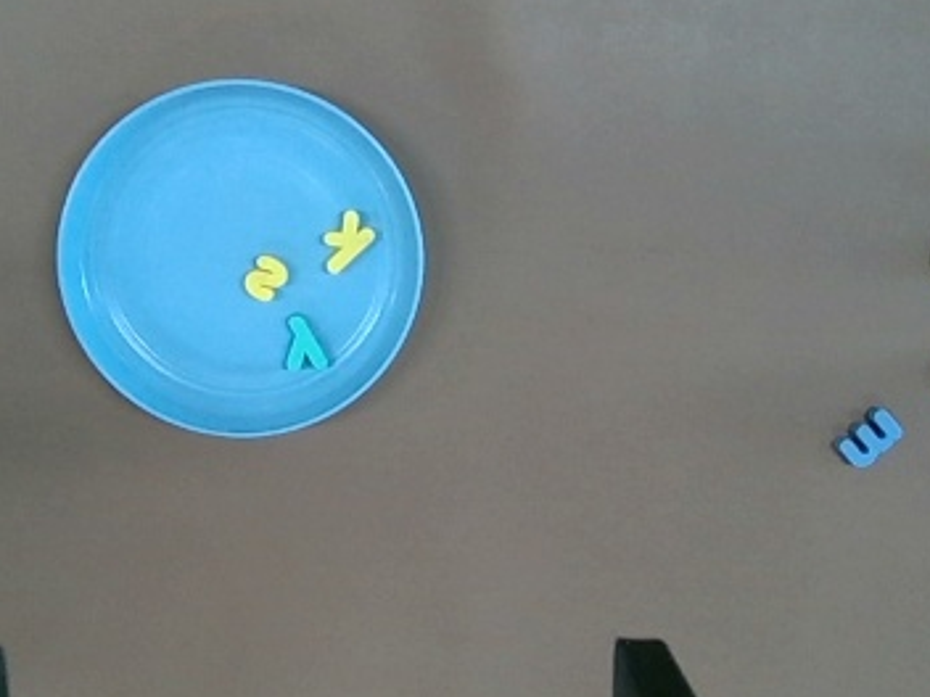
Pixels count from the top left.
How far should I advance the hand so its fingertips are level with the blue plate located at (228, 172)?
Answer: approx. 0.412 m
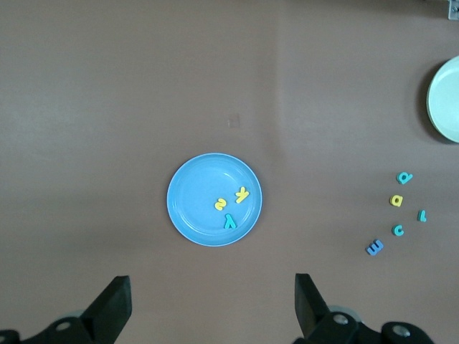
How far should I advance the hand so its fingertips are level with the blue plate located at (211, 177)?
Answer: approx. 0.435 m
